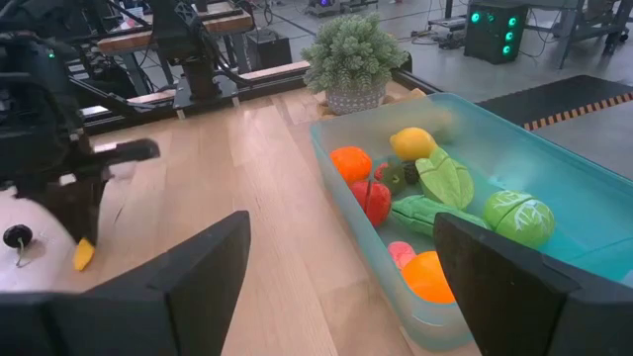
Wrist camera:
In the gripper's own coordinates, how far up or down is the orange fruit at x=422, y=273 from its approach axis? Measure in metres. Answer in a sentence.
Go 0.082 metres down.
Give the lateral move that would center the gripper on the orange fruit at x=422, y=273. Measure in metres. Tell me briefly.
From here, 0.062 metres to the right.
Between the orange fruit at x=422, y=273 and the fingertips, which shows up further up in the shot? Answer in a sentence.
In the shot, the fingertips appear further up.
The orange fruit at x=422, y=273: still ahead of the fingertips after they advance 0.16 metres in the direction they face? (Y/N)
N.
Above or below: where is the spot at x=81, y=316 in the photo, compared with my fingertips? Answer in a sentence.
In the photo, the spot at x=81, y=316 is below the fingertips.
